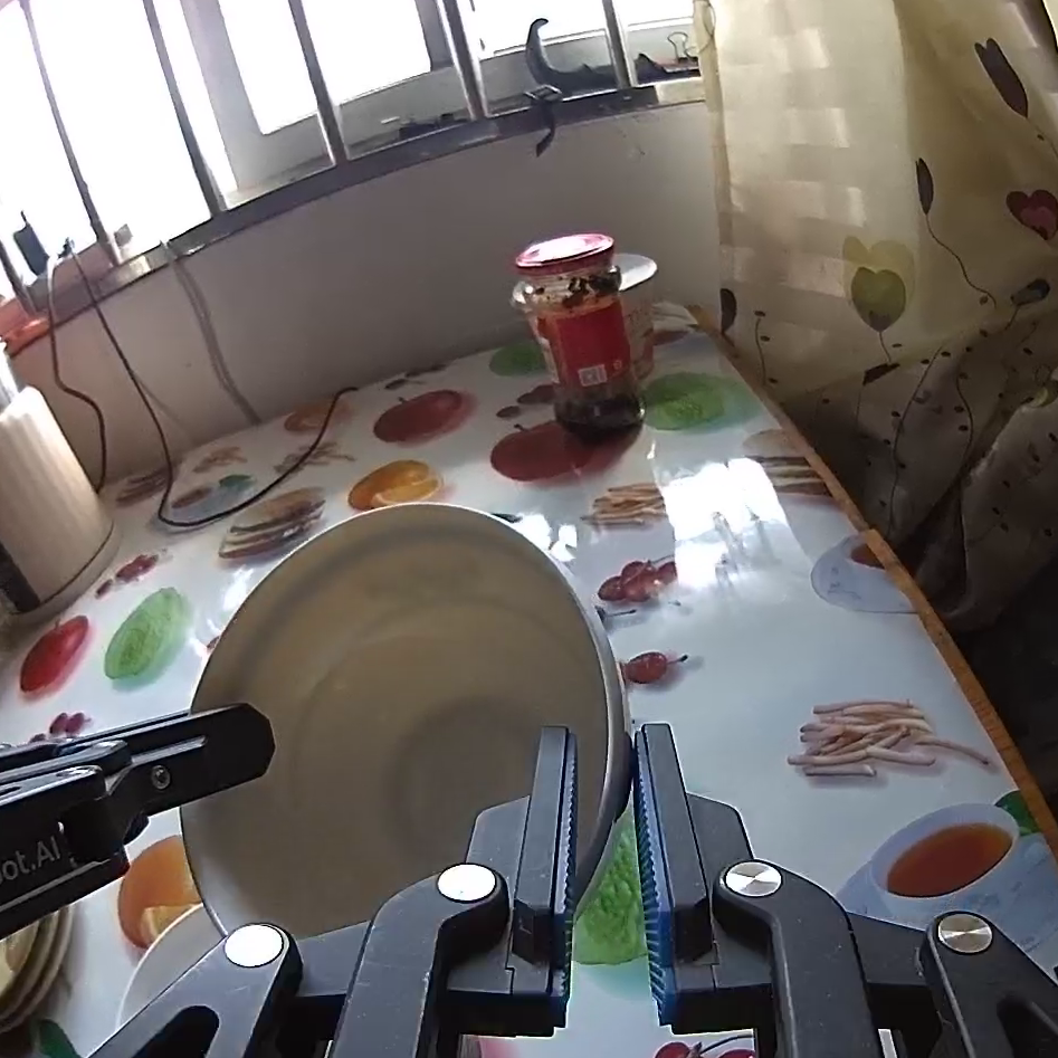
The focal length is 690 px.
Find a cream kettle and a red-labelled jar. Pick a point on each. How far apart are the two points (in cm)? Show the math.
Cream kettle: at (8, 516), depth ~ 42.1 cm
Red-labelled jar: at (566, 294), depth ~ 40.9 cm
Difference across the image ~ 49.3 cm
Depth difference = 42.1 - 40.9 = 1.2 cm
Total distance = sqrt(difference across the image**2 + depth difference**2) = sqrt(49.3**2 + 1.2**2) = 49.3 cm
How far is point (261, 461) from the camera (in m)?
0.584
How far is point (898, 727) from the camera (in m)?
0.260
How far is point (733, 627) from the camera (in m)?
0.324
